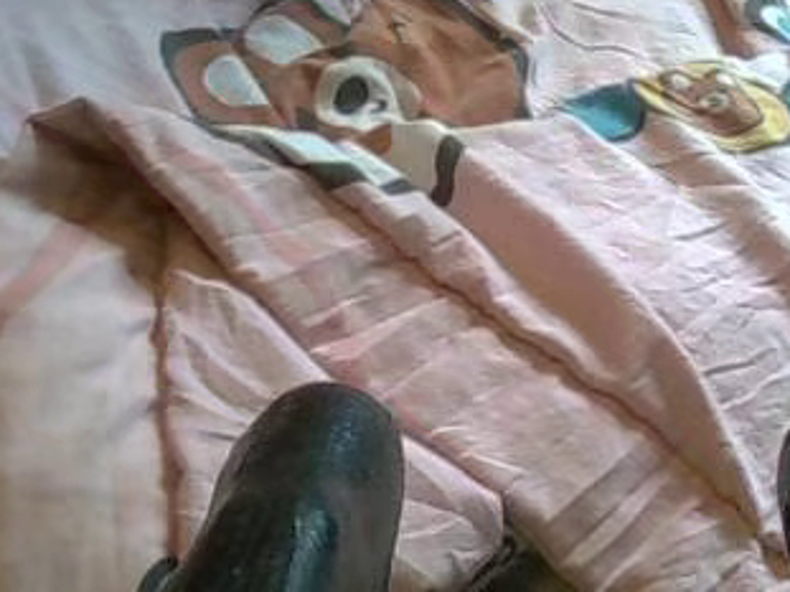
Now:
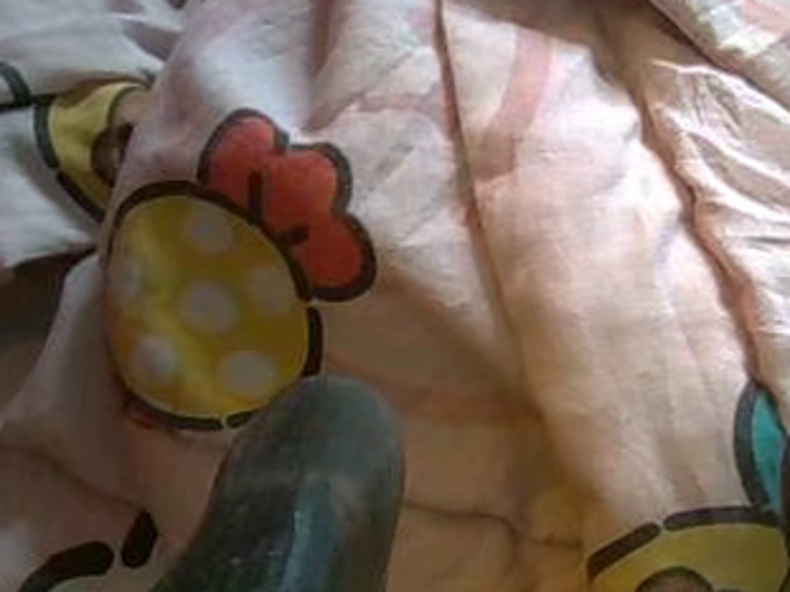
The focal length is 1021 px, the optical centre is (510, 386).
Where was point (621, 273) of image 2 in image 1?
[66, 444]
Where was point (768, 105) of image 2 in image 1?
[265, 323]
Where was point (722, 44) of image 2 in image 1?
[240, 266]
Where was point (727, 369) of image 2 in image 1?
[143, 544]
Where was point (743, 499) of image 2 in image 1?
out of view
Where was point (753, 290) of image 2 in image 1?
[189, 477]
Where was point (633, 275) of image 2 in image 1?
[78, 448]
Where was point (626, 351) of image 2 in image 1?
[47, 516]
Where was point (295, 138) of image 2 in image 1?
out of view
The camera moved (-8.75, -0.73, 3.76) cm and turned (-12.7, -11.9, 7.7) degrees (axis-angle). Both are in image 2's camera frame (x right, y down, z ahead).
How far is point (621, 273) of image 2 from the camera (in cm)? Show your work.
In image 1: (66, 444)
Lens distortion: small
Corrected for the turn = (66, 444) rotated by (12.7, 11.9, -7.7) degrees = (295, 262)
Parallax in x = 295 − 621 = -326 px
Pixels from centre = 295 − 510 = -215 px
Depth = (focal length × move right − pixels from centre × move ahead) / parallax = (1021 × (-8.75) − (-215) × 3.76) / (-326) = (-8933.75 − (-808.4)) / (-326) = -8125.35 / (-326) = 24.9 cm
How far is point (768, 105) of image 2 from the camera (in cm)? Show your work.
In image 1: (265, 323)
Lens distortion: small
Corrected for the turn = (265, 323) rotated by (12.7, 11.9, -7.7) degrees = (455, 114)
Parallax in x = 455 − 768 = -313 px
Pixels from centre = 455 − 510 = -55 px
Depth = (focal length × move right − pixels from centre × move ahead) / parallax = (1021 × (-8.75) − (-55) × 3.76) / (-313) = (-8933.75 − (-206.8)) / (-313) = -8726.95 / (-313) = 27.9 cm
